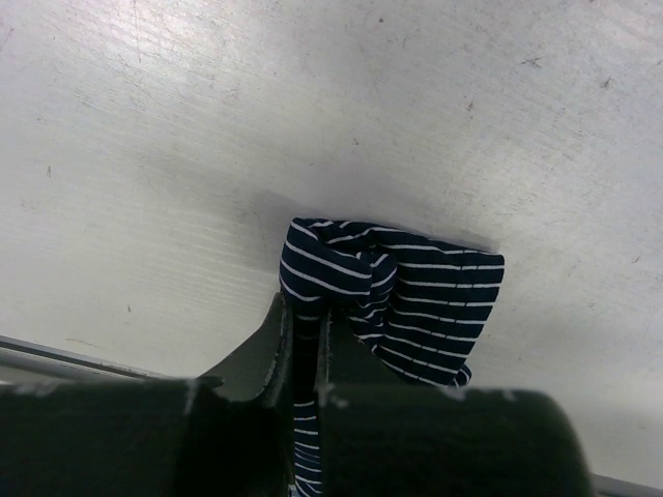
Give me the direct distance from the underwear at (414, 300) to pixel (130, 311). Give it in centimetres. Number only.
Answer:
12.3
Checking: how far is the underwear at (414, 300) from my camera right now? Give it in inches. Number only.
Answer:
6.0
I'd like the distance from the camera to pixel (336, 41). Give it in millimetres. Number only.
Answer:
114
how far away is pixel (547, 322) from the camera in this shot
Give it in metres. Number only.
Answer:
0.183
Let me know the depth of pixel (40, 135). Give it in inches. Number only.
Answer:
5.1
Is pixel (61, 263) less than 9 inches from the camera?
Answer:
yes
